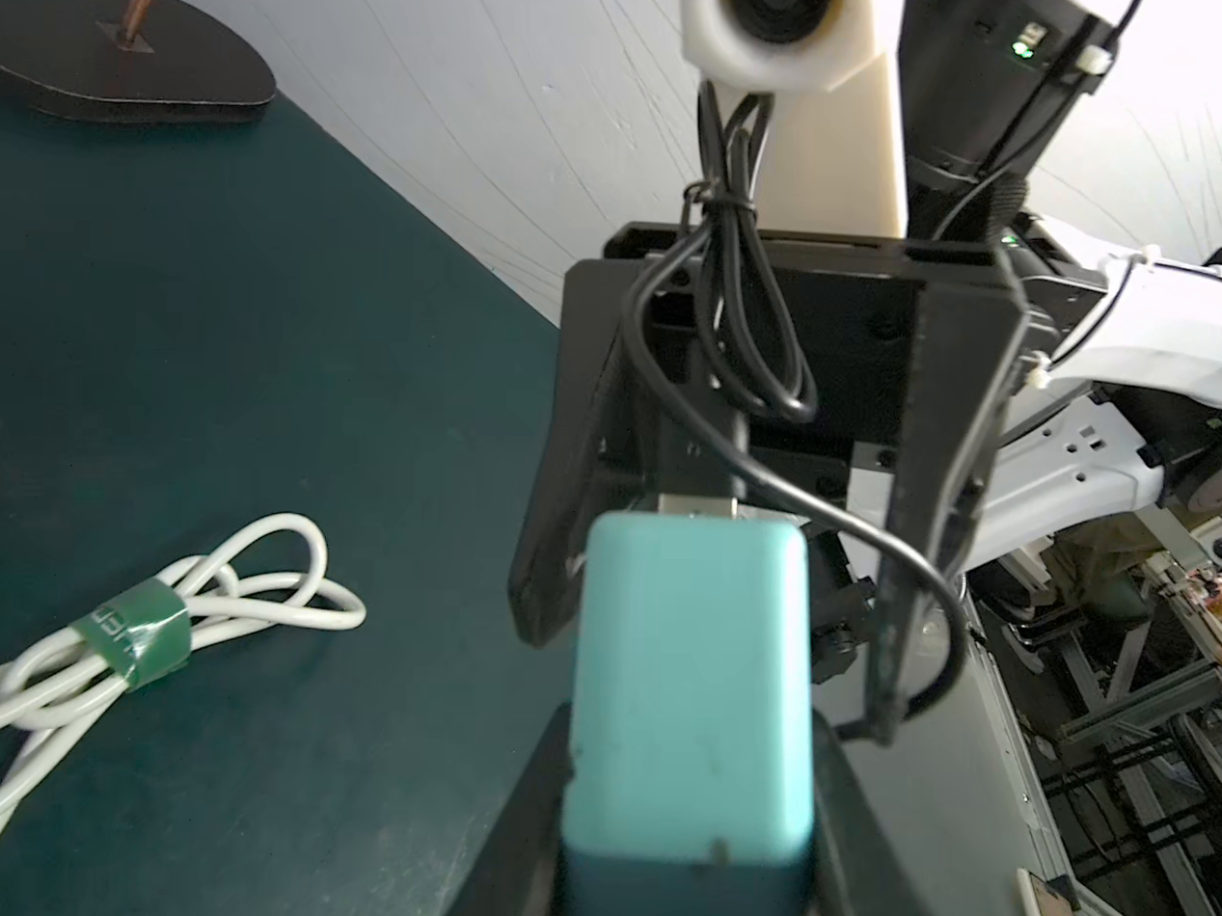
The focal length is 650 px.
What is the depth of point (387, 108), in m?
0.633
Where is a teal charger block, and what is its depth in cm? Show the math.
Location: (688, 800)
Opposite edges: (570, 743), (812, 744)
Size in the image = √((812 - 570)² + (744 - 743)²) = 242 px
True size ≈ 2.7 cm
Depth = focal length × true size / size in the image = 650 × 2.7 / 242 = 7.3 cm
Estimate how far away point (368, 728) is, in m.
0.314
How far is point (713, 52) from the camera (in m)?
0.128
